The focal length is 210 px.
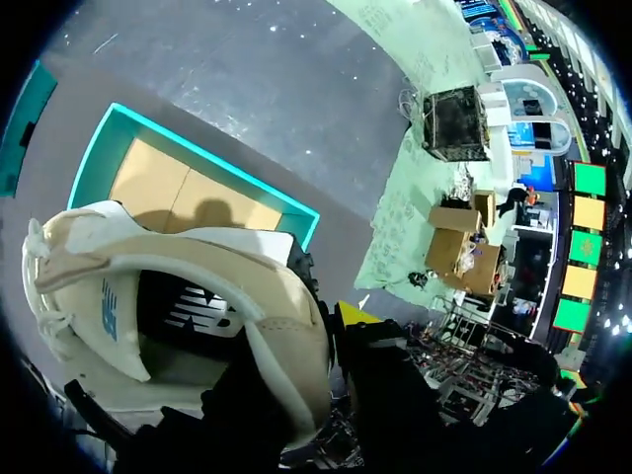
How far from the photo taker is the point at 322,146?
134.0cm

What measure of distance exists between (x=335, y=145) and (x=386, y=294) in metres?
1.41

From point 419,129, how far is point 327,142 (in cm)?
120.9

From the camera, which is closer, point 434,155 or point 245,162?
point 245,162

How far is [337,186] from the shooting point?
1.44 m

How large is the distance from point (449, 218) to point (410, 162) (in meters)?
0.74

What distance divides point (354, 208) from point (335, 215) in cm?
104.3

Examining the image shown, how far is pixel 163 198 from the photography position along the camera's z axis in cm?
30.2

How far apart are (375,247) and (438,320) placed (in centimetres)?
223.9

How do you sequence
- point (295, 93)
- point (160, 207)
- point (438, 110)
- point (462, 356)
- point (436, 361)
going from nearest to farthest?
point (160, 207) → point (295, 93) → point (436, 361) → point (438, 110) → point (462, 356)

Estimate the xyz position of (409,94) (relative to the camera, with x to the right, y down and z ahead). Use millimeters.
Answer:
(940, -1406, 1748)

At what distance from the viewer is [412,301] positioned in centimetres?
215.8

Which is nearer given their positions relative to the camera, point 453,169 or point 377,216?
point 377,216

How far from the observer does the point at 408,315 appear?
2162 millimetres

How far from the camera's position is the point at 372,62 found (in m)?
1.46

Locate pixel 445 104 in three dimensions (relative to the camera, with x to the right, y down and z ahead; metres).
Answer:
(1.332, -1.307, 1.648)

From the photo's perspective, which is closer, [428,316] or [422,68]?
[422,68]

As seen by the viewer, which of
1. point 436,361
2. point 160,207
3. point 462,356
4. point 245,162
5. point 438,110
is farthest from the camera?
point 462,356

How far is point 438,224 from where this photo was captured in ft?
6.67

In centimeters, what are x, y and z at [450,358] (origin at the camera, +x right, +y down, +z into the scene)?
(156.7, 158.5, 178.0)

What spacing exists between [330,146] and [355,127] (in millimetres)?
300

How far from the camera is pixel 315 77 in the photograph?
1.23 meters

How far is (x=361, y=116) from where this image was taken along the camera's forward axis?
147.2 centimetres
